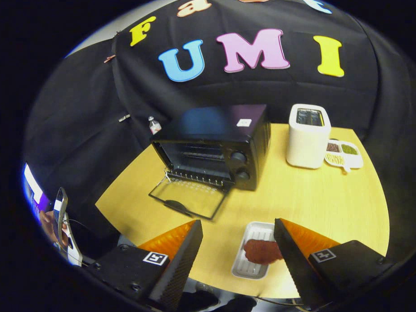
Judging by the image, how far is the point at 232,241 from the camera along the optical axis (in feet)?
0.95

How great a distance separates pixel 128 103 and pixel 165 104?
1.311ft

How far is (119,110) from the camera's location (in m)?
1.07

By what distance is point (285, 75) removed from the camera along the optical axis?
56.4 centimetres

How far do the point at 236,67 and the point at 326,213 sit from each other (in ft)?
2.72

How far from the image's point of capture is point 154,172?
2.095 feet

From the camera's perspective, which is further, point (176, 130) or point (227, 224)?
point (176, 130)

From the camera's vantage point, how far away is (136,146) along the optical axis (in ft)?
4.17

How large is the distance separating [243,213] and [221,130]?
0.25 metres

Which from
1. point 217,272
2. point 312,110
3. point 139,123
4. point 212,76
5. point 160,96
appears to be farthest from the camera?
point 139,123

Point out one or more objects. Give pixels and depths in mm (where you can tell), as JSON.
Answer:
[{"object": "smooth white toaster", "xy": [308, 139], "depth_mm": 325}, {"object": "ribbed white rectangular tray", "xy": [254, 268], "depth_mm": 204}, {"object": "round wooden table", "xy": [326, 202], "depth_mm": 271}, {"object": "food", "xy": [261, 251]}]

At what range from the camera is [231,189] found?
424 mm

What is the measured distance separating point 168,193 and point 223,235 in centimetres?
26.3

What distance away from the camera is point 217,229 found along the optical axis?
1.094 feet

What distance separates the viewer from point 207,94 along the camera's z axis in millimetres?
837

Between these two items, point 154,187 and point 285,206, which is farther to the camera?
point 154,187

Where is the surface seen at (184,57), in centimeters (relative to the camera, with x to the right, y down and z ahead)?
(-17.8, -67.5, 69.4)

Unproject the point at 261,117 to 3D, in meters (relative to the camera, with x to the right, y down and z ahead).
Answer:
(0.143, -0.125, 0.375)
